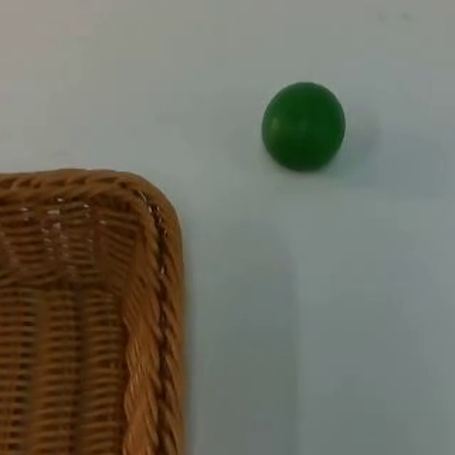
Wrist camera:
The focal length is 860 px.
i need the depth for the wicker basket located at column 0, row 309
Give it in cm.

41.8 centimeters.

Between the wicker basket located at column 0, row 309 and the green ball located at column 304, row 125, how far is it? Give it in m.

0.174 meters.

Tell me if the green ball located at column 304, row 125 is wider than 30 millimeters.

Yes.

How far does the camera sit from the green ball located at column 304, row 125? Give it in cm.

43.1 centimeters.

